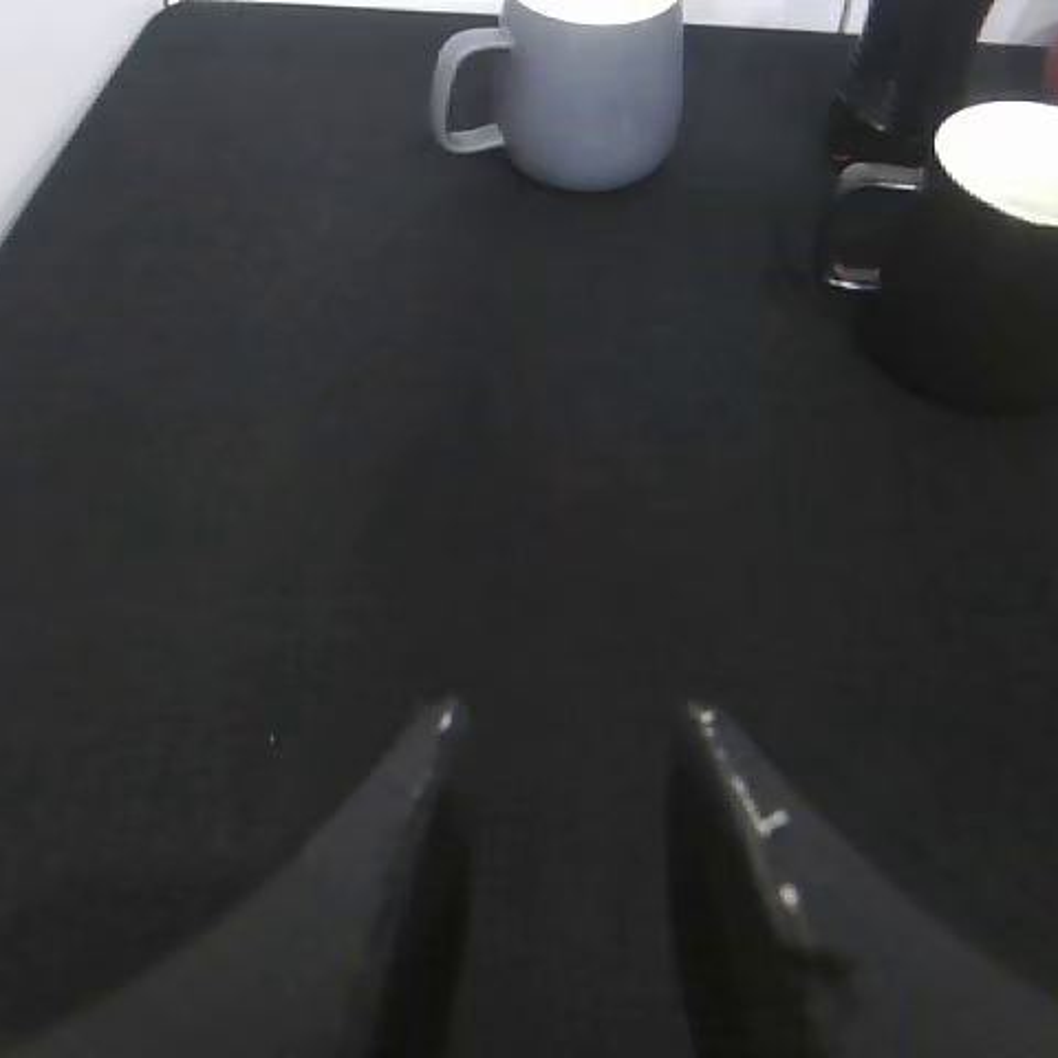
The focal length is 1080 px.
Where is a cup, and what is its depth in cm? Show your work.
Pixel: (587, 89)
Edge pixels: (433, 95), (682, 95)
Span in the image = 682 - 433 = 249 px
True span ≈ 11.3 cm
Distance from the camera = focal length × true span / span in the image = 1080 × 11.3 / 249 = 49.0 cm
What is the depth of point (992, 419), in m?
0.412
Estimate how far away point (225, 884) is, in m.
0.282
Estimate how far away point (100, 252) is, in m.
0.462
